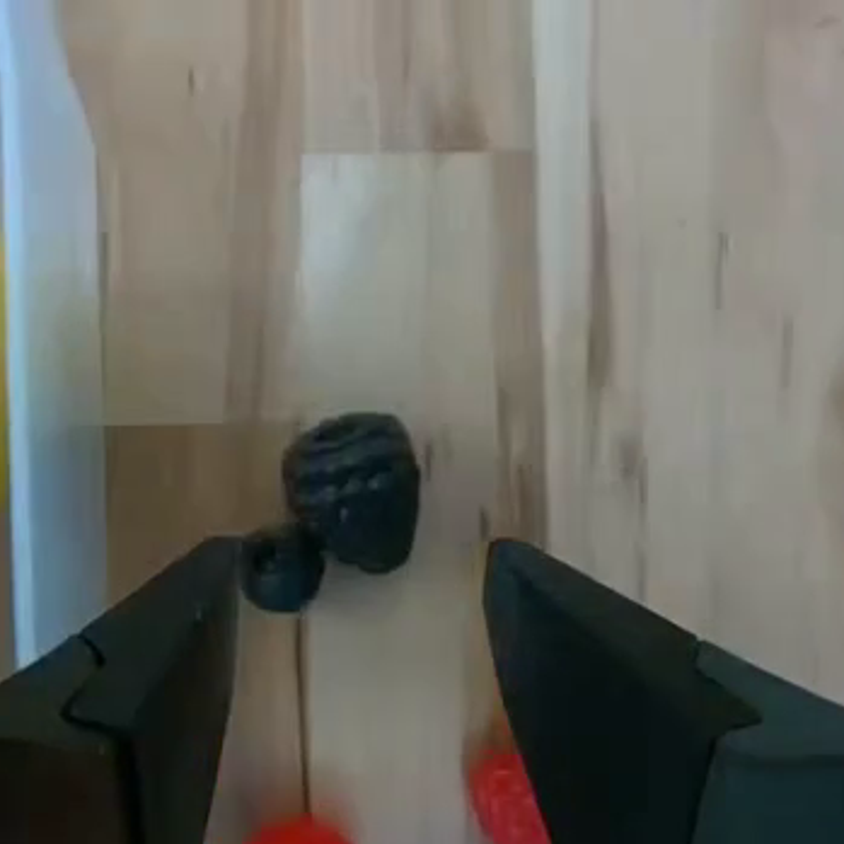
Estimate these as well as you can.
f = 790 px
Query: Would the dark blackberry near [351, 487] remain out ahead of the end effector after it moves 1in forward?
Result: no
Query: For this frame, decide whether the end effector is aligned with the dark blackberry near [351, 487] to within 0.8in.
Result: yes
